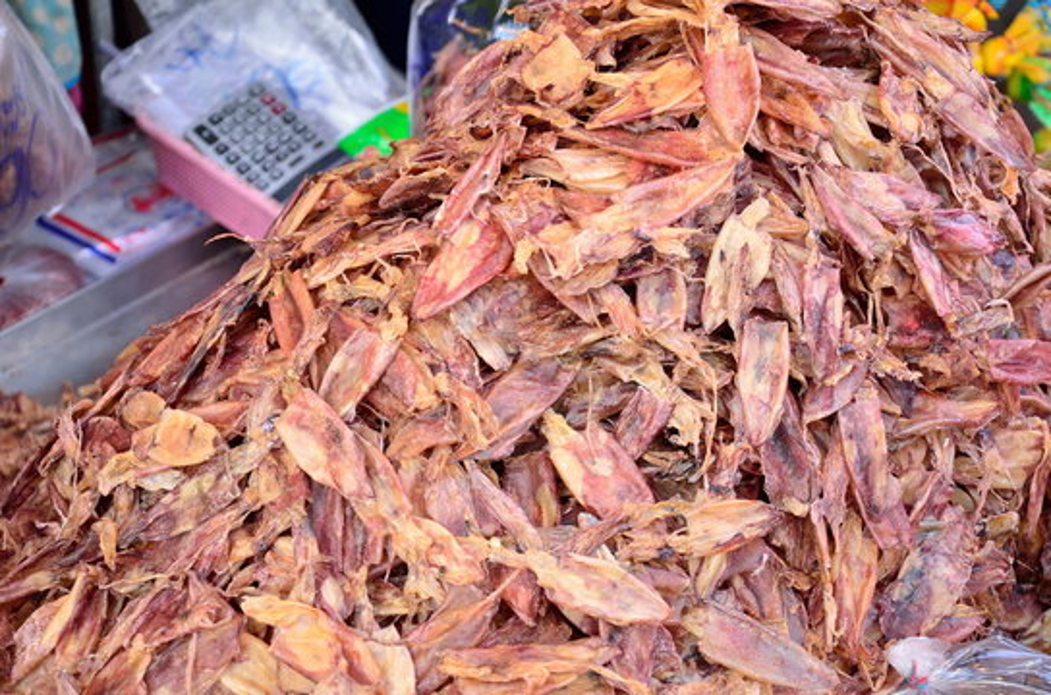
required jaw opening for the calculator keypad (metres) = 0.12
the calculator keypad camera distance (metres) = 1.51
